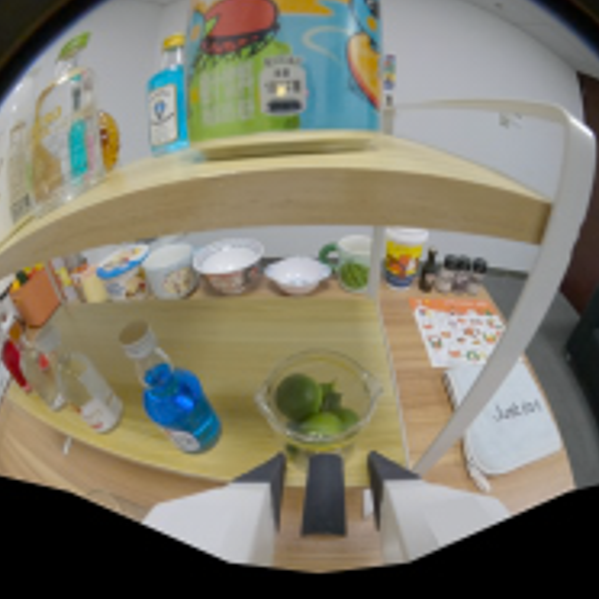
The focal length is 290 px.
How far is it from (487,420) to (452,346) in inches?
6.53

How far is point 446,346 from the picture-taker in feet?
1.444

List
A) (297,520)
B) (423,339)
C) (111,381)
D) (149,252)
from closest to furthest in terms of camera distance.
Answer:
(111,381), (297,520), (423,339), (149,252)

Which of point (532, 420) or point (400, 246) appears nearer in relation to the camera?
point (532, 420)

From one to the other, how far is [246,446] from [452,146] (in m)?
2.056

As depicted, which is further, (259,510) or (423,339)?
(423,339)

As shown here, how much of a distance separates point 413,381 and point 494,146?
2022 millimetres

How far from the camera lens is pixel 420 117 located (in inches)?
55.88

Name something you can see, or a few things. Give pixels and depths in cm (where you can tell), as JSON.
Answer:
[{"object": "large colourful carton", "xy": [285, 46]}, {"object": "patterned sheet", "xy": [465, 336], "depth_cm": 45.4}, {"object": "clear glass bowl", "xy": [323, 394]}]

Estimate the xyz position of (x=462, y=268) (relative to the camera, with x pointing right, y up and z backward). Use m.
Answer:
(0.346, 0.072, -0.531)

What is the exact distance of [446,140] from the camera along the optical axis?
1.480m

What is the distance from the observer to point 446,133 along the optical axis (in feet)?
4.759

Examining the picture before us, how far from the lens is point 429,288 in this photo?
56.9 cm

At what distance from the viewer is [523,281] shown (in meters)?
1.943

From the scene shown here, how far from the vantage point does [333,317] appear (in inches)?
10.77

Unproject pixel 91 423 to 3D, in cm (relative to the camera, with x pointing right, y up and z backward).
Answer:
(-16.5, -9.1, -15.6)

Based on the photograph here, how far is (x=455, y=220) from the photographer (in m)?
0.046

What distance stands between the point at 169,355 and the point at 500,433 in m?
0.413
